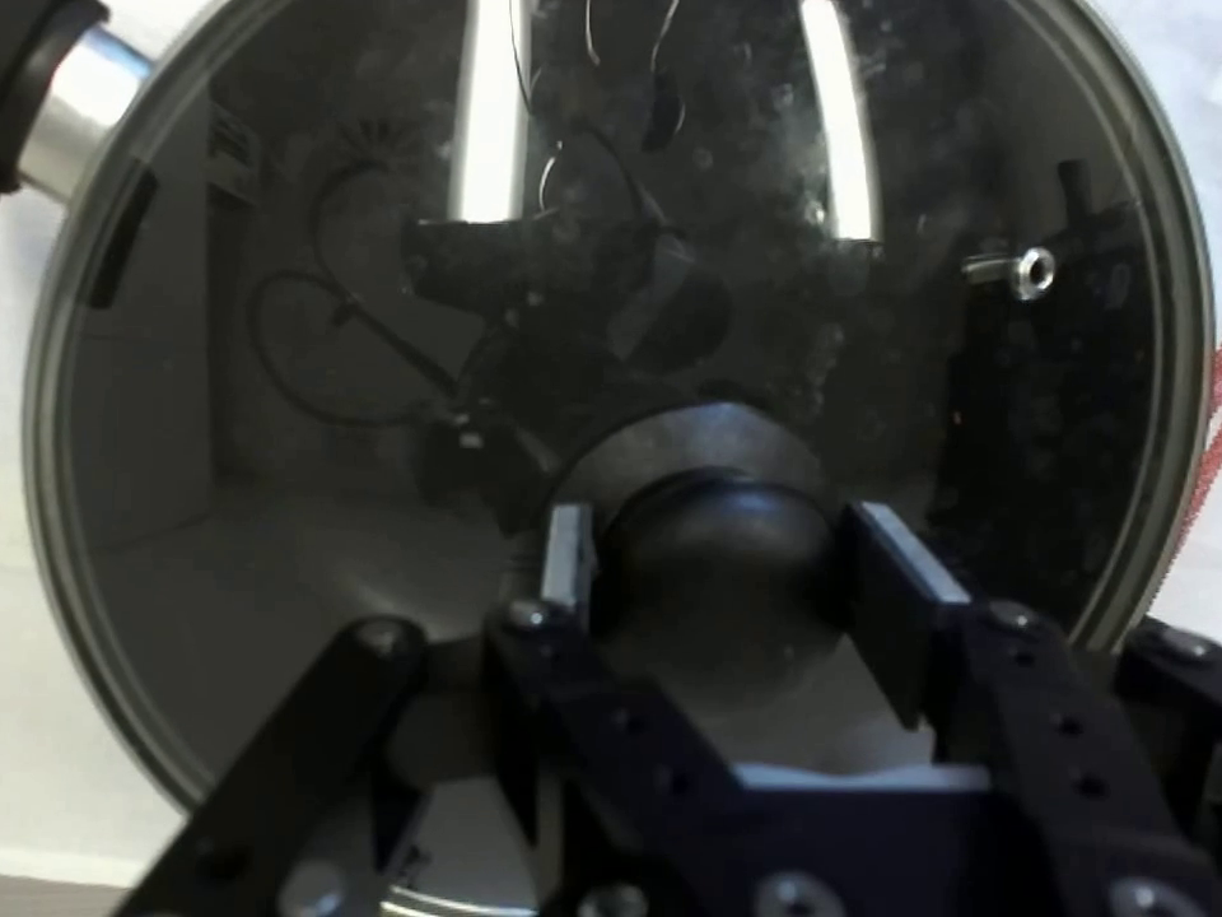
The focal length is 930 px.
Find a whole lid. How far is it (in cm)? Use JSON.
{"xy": [474, 231], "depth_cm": 19.6}
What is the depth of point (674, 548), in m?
0.16
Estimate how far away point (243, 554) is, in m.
0.21
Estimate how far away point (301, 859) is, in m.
0.08
